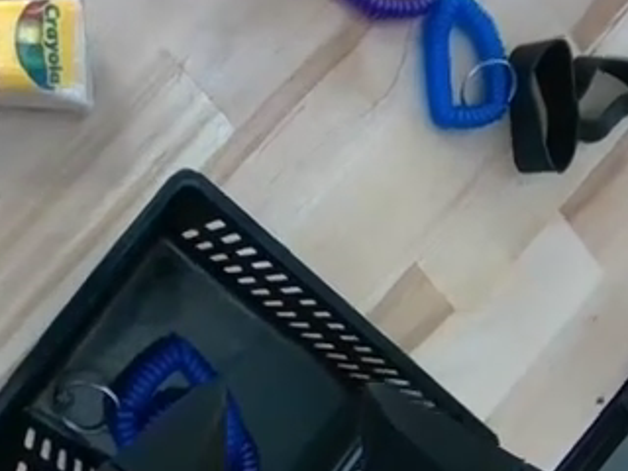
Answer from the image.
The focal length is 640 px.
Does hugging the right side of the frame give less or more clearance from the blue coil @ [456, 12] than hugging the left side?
less
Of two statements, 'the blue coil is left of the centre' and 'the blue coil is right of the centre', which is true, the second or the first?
the second
